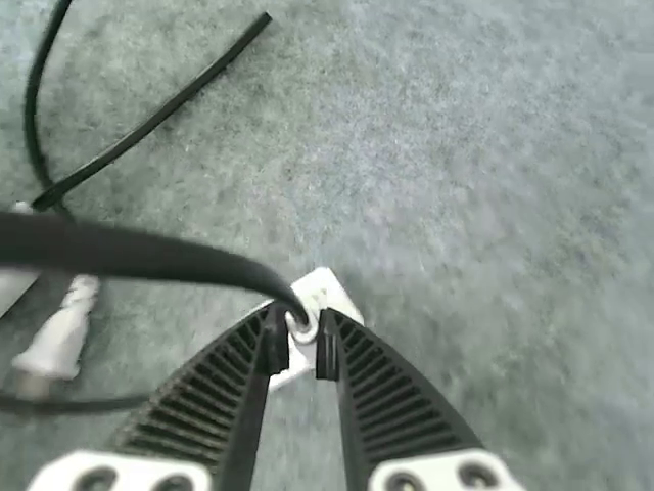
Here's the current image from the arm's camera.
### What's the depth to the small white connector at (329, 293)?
18.9 centimetres

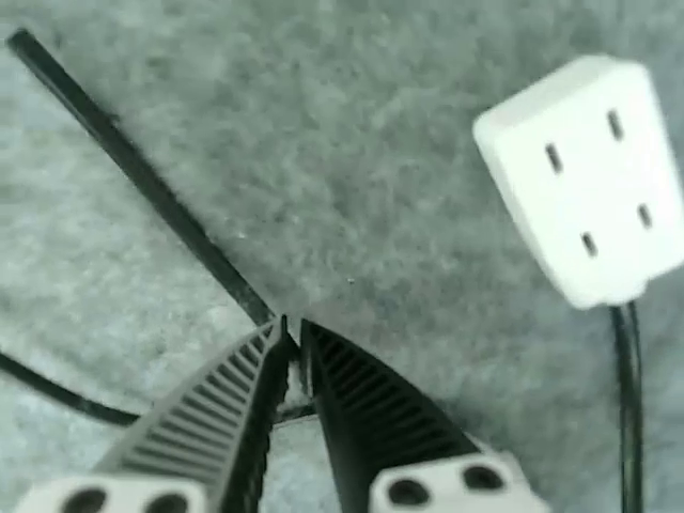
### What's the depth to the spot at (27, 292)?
12.2 centimetres

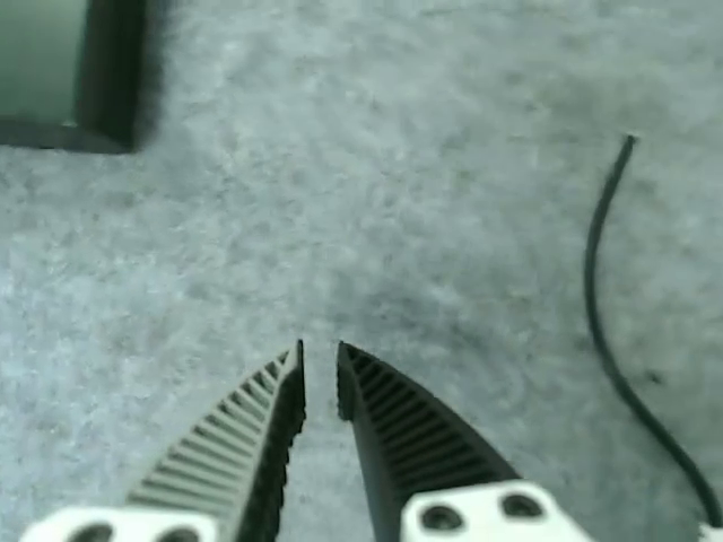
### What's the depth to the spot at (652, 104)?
15.4 centimetres

